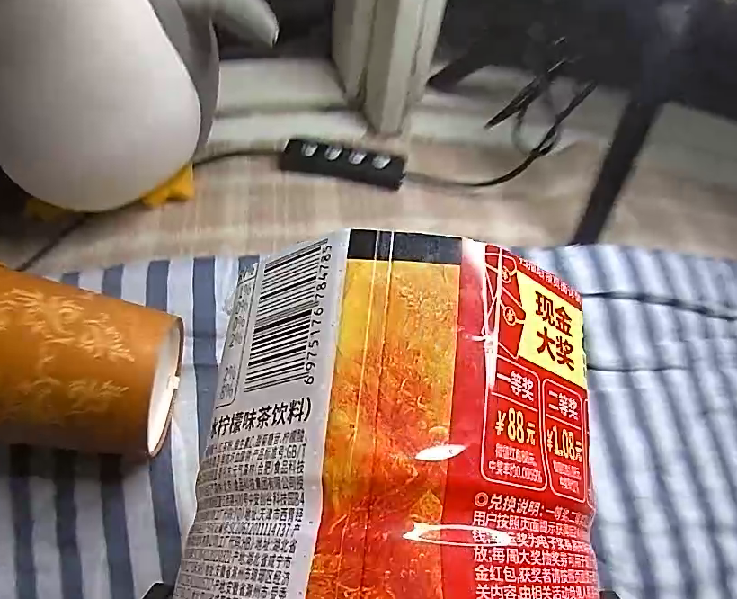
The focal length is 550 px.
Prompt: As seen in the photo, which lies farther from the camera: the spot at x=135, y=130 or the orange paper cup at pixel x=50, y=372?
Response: I think the spot at x=135, y=130.

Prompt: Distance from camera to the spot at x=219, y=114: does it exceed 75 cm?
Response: No.

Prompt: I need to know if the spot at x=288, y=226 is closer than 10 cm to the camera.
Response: No.

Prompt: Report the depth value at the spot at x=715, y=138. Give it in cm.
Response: Close to 37.6 cm.

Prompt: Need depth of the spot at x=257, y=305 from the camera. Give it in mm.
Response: It's roughly 107 mm from the lens.

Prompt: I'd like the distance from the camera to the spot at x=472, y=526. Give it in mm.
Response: Looks like 75 mm.

